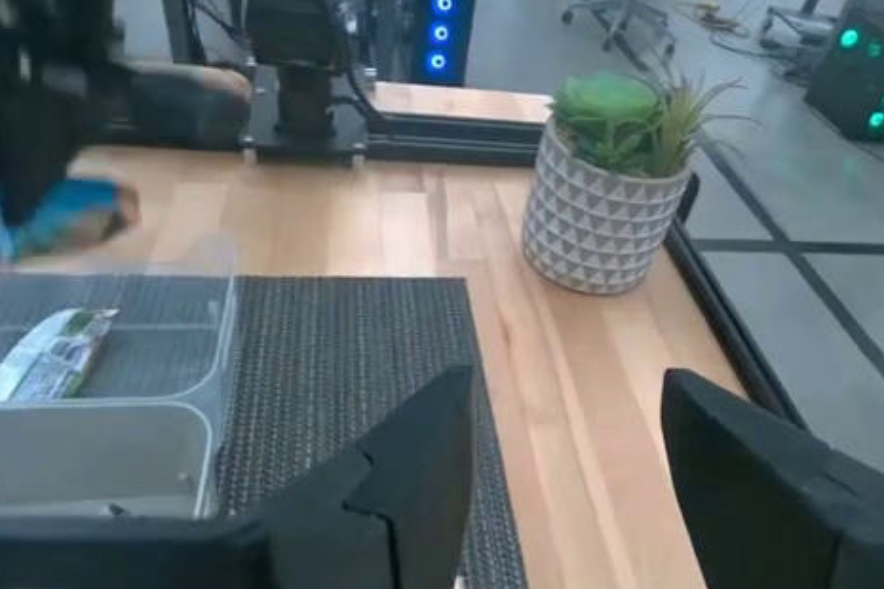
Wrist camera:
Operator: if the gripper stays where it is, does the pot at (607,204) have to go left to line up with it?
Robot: yes
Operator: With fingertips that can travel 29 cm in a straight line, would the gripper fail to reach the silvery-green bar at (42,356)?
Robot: yes
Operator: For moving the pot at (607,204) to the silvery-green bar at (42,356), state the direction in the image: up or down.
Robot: down
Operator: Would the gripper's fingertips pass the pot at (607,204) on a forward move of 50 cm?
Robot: yes
